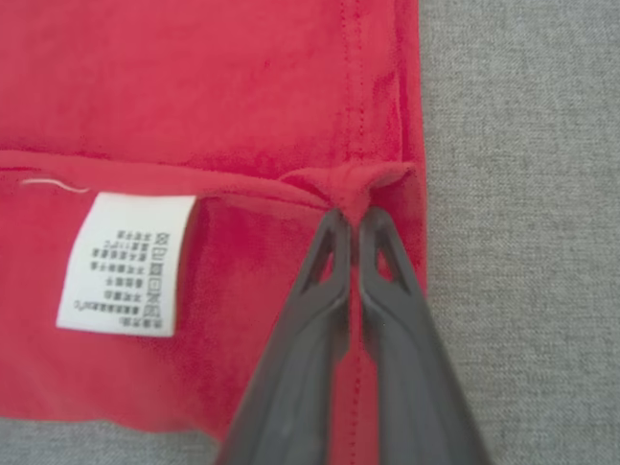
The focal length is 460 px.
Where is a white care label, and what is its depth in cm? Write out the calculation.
Location: (126, 264)
Opposite edges: (114, 334), (136, 196)
Apparent span = √((136 - 114)² + (334 - 196)²) = 140 px
Physical span ≈ 3.3 cm
Distance from the camera = focal length × physical span / apparent span = 460 × 3.3 / 140 = 10.8 cm
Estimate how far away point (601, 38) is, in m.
0.151
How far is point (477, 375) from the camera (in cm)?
12.4
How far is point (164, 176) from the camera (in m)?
0.124
